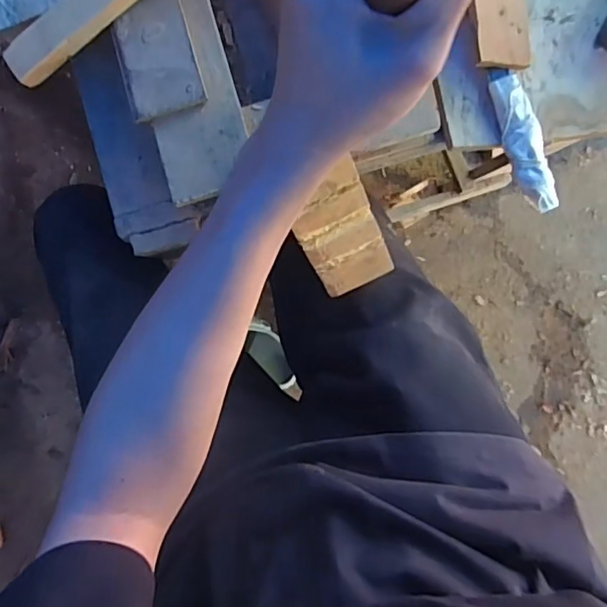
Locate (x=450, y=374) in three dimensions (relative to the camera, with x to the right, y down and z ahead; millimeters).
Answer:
(116, 52, 476)

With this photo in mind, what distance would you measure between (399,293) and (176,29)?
12.18 inches

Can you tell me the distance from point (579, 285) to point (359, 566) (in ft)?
3.03

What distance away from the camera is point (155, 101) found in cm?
42.4

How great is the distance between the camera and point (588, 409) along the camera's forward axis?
1.16 m

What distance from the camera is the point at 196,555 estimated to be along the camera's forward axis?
46.4 cm

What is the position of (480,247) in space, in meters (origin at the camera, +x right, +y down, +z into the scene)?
(0.349, -0.128, 1.136)

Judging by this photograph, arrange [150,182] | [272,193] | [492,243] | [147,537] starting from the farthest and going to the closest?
1. [492,243]
2. [150,182]
3. [147,537]
4. [272,193]

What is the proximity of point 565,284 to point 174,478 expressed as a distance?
3.338 ft

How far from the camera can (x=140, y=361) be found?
0.32 metres

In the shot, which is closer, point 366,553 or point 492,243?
point 366,553

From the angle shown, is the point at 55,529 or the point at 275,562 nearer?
the point at 55,529

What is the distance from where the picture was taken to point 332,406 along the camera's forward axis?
0.50 m

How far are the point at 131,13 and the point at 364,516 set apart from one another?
44.8 centimetres

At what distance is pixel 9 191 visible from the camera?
1.09m

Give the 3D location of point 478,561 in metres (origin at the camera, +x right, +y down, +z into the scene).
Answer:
(0.112, 0.168, 0.418)

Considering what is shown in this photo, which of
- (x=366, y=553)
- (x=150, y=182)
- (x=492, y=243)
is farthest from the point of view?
(x=492, y=243)

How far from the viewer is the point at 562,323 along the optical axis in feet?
3.80

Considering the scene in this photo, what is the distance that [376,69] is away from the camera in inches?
8.56

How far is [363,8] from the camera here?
203 mm

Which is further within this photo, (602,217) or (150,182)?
(602,217)

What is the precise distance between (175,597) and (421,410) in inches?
9.74

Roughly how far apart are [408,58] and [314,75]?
0.134ft
